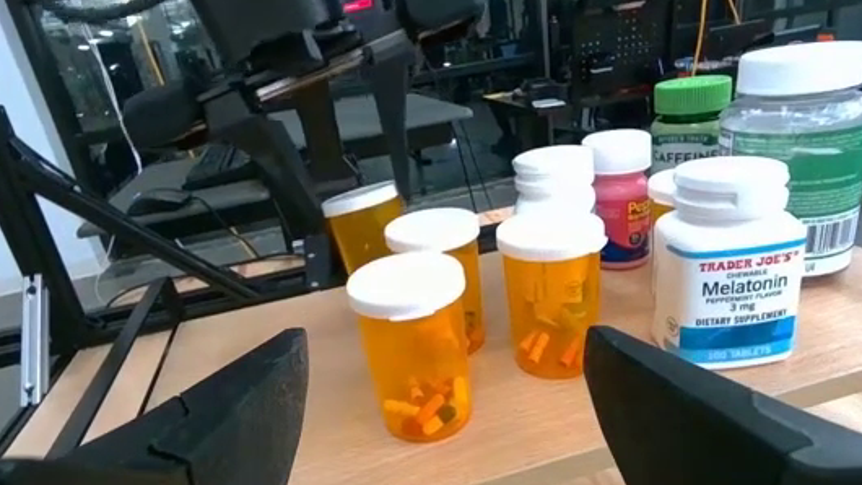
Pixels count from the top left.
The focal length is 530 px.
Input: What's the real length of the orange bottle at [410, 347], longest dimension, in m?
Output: 0.075 m.
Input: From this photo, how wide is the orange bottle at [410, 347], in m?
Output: 0.038 m.
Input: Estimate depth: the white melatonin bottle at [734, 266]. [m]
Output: 0.202 m.
